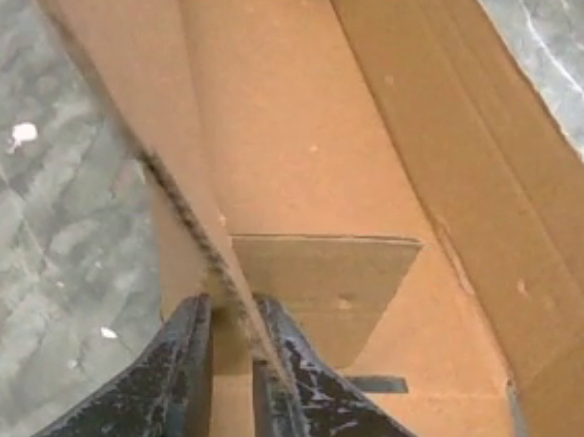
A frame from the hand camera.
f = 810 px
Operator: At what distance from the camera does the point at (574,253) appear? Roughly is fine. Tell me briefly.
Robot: The depth is 21 cm.
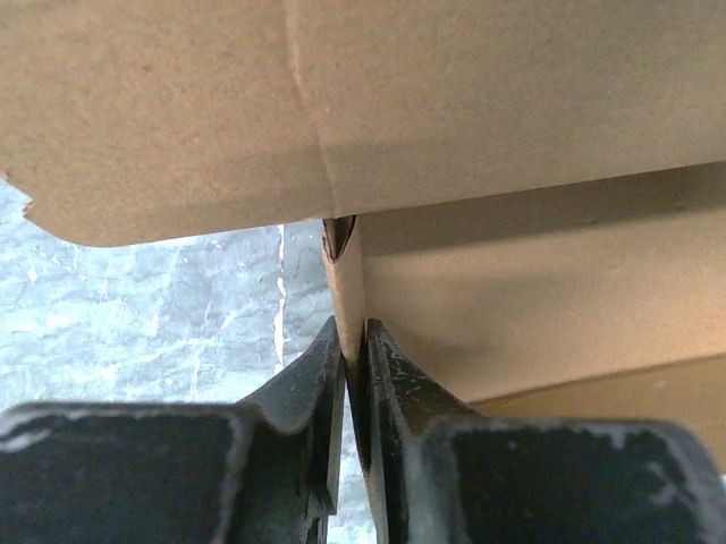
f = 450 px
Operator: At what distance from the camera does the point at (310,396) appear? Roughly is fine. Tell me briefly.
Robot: The depth is 8 cm.
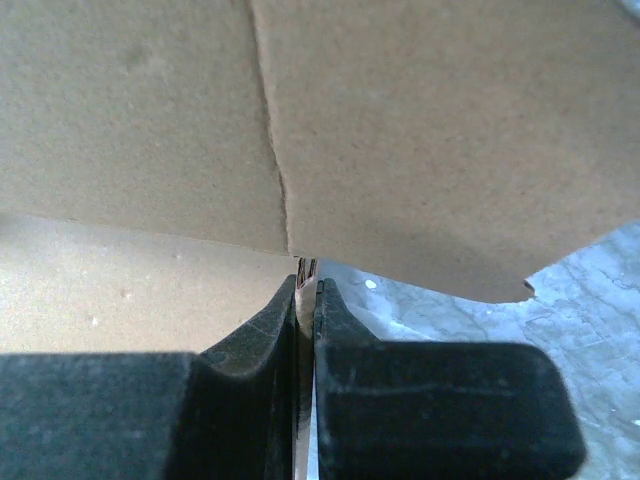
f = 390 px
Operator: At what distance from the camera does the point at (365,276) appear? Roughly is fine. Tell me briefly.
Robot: The depth is 17 cm.
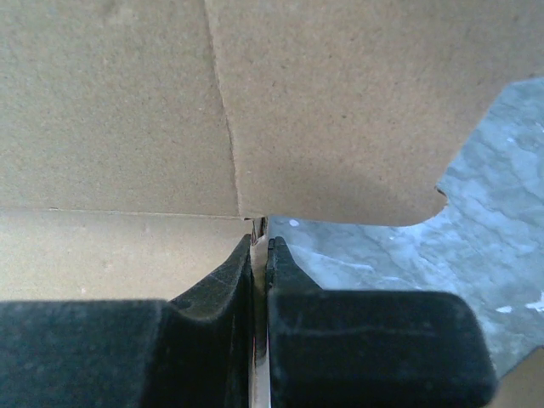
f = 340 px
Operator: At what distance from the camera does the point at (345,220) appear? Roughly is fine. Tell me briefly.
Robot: The depth is 16 cm.
